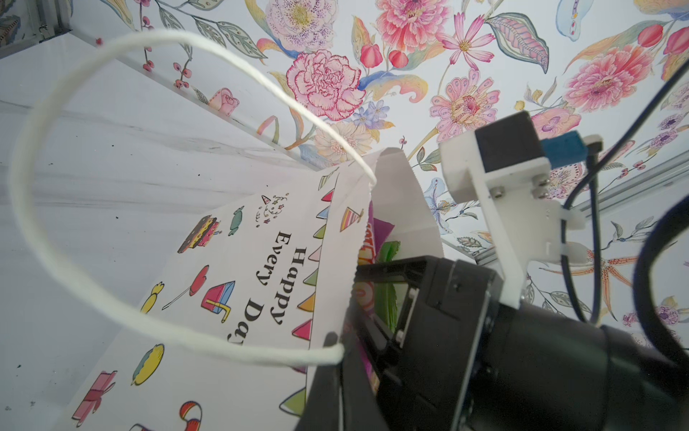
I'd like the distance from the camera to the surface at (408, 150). 60.7 cm.
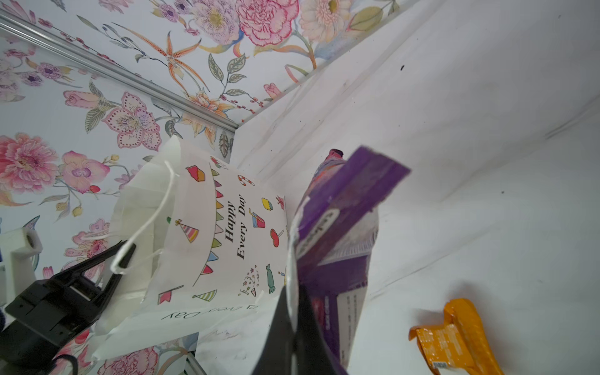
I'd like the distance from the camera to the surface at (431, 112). 29.2 cm.
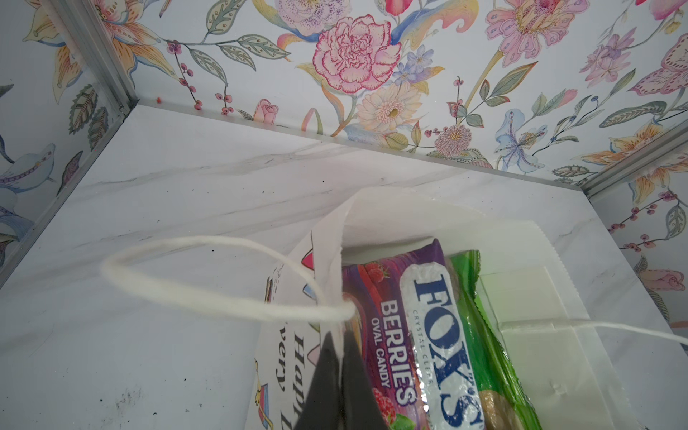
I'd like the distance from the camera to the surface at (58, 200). 39.6 cm.
